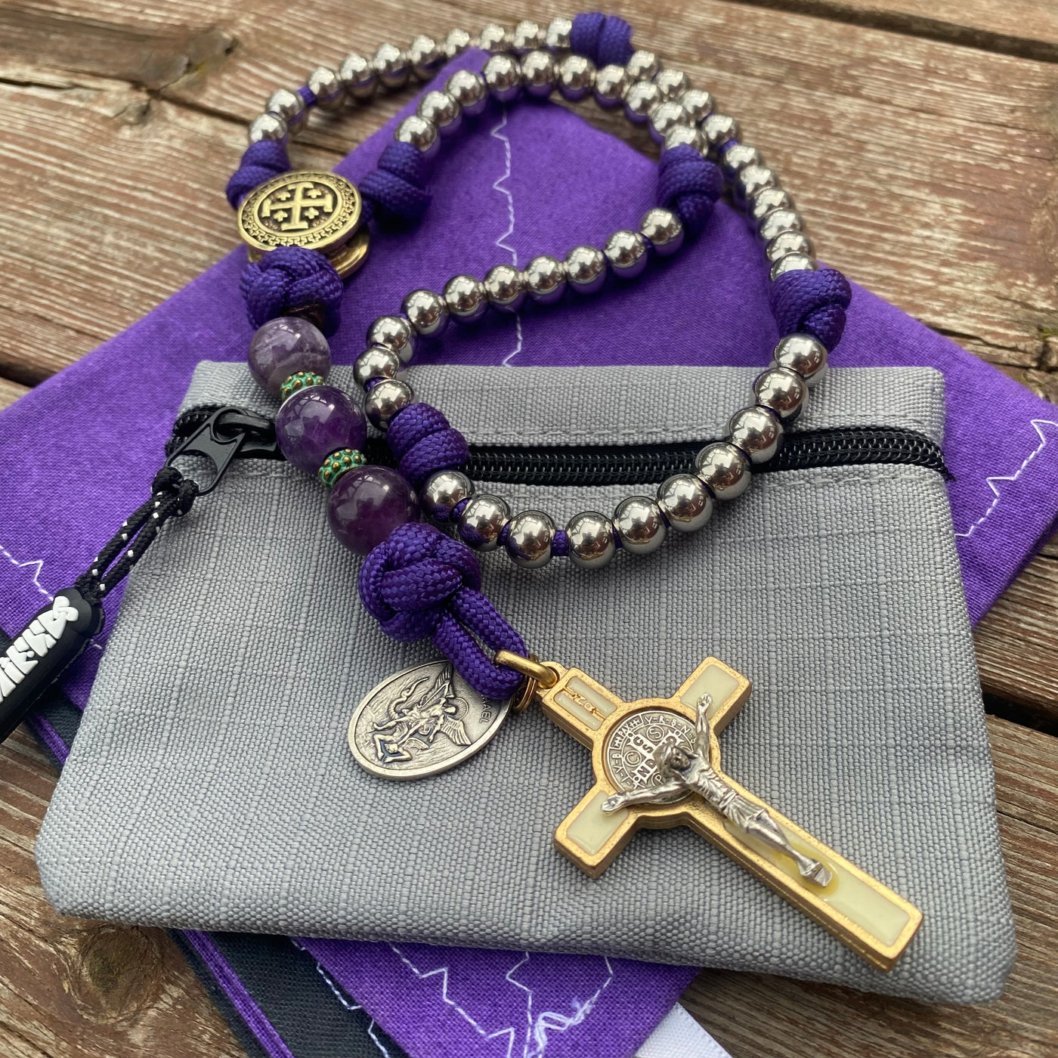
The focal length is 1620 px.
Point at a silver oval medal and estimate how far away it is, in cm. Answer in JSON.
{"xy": [423, 722], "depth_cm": 25.2}
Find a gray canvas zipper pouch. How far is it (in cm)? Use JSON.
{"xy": [474, 837], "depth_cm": 24.3}
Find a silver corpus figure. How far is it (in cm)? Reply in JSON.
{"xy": [714, 793], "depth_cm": 23.6}
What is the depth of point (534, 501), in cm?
27.4
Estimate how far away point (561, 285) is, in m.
0.311
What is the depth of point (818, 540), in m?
0.258
